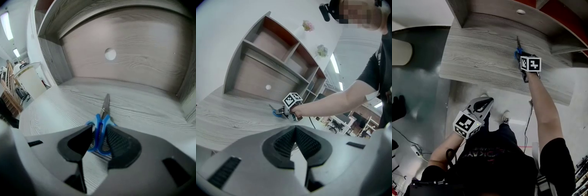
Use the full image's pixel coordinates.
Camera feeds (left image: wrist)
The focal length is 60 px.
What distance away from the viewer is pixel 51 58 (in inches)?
9.10

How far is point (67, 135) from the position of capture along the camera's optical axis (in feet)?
0.201

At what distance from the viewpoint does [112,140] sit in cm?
8.1

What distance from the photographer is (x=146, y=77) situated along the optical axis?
0.147m

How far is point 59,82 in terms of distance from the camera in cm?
32.7

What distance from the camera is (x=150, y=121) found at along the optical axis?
81 mm

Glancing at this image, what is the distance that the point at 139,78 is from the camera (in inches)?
6.45

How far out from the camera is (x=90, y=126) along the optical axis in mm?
96

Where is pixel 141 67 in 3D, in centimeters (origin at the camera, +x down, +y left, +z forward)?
(-9.4, -13.6, 14.2)

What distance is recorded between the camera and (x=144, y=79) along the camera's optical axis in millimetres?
154
